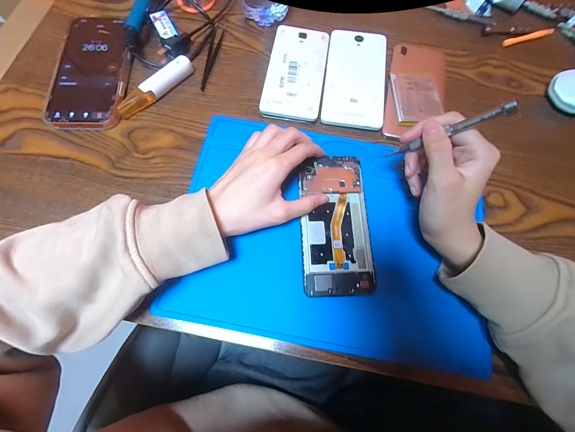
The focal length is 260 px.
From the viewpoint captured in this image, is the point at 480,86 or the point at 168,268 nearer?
the point at 168,268

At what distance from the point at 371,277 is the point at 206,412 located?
11.09 inches

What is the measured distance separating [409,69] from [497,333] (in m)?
0.321

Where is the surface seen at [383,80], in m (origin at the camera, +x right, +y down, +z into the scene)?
(0.123, -0.173, 0.331)

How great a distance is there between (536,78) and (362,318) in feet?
1.338

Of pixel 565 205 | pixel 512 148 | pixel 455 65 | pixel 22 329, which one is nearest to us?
pixel 22 329

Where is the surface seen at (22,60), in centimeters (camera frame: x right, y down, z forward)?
(-34.2, -20.0, 33.4)

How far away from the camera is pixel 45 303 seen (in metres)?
0.199

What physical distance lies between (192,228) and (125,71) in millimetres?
255

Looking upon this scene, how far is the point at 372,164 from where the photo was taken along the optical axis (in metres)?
0.300

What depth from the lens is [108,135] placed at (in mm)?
303

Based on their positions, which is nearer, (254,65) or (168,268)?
(168,268)

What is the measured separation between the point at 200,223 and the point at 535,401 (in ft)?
1.066

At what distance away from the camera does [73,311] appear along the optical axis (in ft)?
0.728

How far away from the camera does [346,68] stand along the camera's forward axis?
0.336 m

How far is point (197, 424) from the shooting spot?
322 millimetres

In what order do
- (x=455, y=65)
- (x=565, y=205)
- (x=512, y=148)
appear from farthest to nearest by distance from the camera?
1. (x=455, y=65)
2. (x=512, y=148)
3. (x=565, y=205)

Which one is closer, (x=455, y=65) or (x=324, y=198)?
(x=324, y=198)

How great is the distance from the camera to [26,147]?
11.59 inches

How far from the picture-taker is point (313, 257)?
263mm

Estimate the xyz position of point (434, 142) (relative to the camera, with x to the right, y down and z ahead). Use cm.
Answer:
(11.6, -5.8, 20.4)

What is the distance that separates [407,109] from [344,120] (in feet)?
0.260

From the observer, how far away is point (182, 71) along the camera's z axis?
1.048ft
